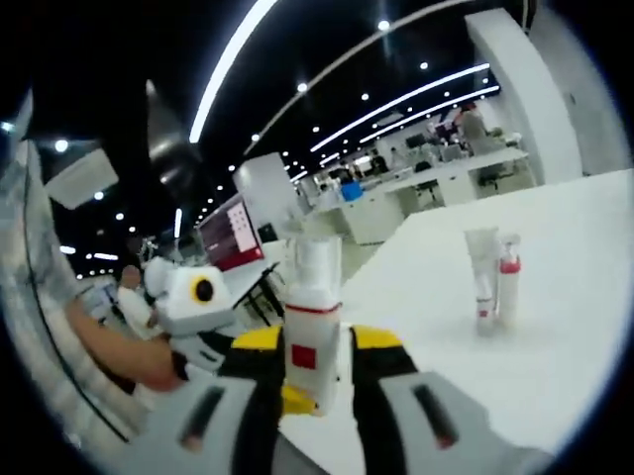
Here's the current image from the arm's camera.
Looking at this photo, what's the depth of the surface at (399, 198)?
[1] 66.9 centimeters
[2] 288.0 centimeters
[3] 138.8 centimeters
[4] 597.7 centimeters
2

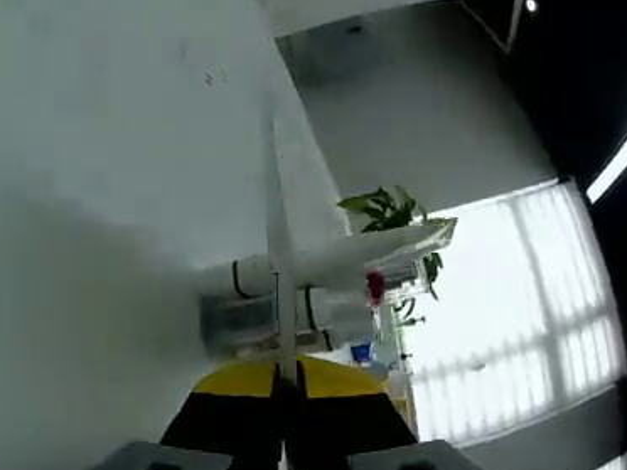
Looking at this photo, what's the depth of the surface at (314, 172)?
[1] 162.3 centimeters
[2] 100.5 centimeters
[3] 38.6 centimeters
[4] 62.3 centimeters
2

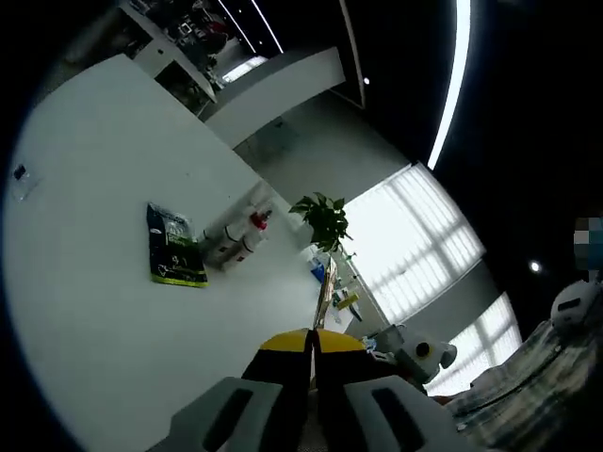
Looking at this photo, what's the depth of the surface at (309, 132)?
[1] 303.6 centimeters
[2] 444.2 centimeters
1

